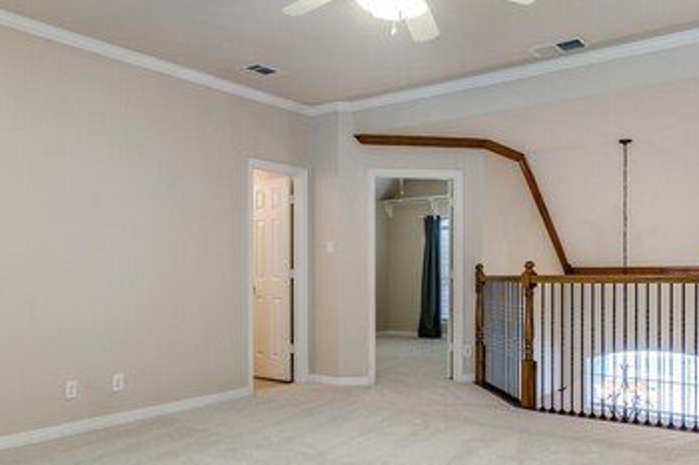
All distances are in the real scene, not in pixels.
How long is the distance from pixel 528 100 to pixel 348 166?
1.87 metres

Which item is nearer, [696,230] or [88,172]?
[88,172]

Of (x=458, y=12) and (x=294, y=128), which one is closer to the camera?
(x=458, y=12)

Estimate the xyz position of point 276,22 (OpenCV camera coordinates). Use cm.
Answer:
(-44, -131, 411)

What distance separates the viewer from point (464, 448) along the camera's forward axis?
3.65m

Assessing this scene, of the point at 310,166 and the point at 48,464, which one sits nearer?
the point at 48,464

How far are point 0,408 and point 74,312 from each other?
73 cm

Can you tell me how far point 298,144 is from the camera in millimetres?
6050

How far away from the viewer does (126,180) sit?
187 inches

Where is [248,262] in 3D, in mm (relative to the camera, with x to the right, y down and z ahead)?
(-857, 276, 5503)

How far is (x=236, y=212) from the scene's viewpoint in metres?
5.46

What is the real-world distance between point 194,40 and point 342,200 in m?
2.03

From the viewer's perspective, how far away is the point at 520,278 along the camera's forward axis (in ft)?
16.4

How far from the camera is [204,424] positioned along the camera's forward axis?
4.42m

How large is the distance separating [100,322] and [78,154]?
117cm

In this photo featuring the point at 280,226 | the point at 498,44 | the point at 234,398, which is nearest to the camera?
the point at 498,44

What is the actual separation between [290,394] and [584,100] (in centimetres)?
343

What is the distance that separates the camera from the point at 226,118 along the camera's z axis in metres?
5.46

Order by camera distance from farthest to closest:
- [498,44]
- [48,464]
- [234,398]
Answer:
[234,398]
[498,44]
[48,464]

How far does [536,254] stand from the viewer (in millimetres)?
6973

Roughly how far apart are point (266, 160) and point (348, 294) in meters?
1.44

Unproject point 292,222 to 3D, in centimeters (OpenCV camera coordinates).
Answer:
(-53, -8, 611)

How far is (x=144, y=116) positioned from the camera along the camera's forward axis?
4885 millimetres
